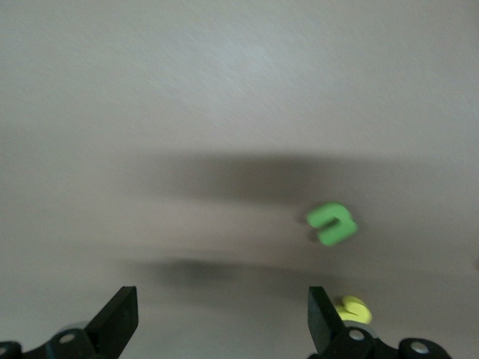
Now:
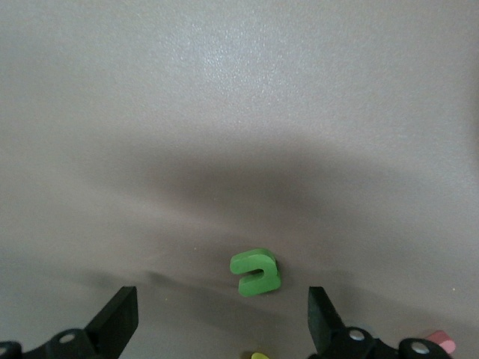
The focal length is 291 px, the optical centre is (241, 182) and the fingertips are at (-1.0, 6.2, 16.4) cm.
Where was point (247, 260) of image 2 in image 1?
[322, 212]
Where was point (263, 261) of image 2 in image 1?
[337, 210]
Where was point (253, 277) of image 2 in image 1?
[330, 227]
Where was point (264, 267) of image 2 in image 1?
[339, 215]
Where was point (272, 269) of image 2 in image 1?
[346, 216]
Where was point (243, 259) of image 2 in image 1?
[318, 212]
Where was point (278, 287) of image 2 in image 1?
[356, 231]
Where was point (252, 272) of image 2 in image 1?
[329, 223]
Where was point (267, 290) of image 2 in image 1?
[347, 235]
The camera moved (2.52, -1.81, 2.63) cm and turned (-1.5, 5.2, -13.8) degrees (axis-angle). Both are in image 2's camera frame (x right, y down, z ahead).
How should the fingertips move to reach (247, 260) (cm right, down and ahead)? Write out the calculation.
Same point in image 1: (322, 212)
Lens distortion: small
Without the rotation = (322, 212) rotated by (1.5, -5.2, 13.8) degrees = (286, 219)
Disparity in y = 219 - 260 = -41 px
Pixels from centre = 219 - 182 = 37 px
Depth = (focal length · move down - pixels from centre · move ahead) / disparity = (291 · (-1.81) - 37 · 2.63) / (-41) = (-526.71 - 97.31) / (-41) = -624.02 / (-41) = 15.2 cm
Right of the camera = (x - centre x) · depth / focal length = (247 - 241) · 15.2 / 291 = 0.3 cm
Down from the camera = (y - centre y) · depth / focal length = (260 - 182) · 15.2 / 291 = 4.1 cm
From the fingertips = (right, down, depth) - fingertips = (0.3, 4.1, 15.2) - (-1.0, 6.2, 16.4) = (1.3, -2.1, -1.2) cm
Between the fingers? no
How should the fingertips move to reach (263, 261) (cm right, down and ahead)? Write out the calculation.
Same point in image 1: (337, 210)
Lens distortion: small
Without the rotation = (337, 210) rotated by (1.5, -5.2, 13.8) degrees = (300, 220)
Disparity in y = 220 - 261 = -41 px
Pixels from centre = 220 - 182 = 38 px
Depth = (focal length · move down - pixels from centre · move ahead) / disparity = (291 · (-1.81) - 38 · 2.63) / (-41) = (-526.71 - 99.94) / (-41) = -626.65 / (-41) = 15.3 cm
Right of the camera = (x - centre x) · depth / focal length = (263 - 241) · 15.3 / 291 = 1.2 cm
Down from the camera = (y - centre y) · depth / focal length = (261 - 182) · 15.3 / 291 = 4.2 cm
From the fingertips = (right, down, depth) - fingertips = (1.2, 4.2, 15.3) - (-1.0, 6.2, 16.4) = (2.2, -2.0, -1.1) cm
Between the fingers? no
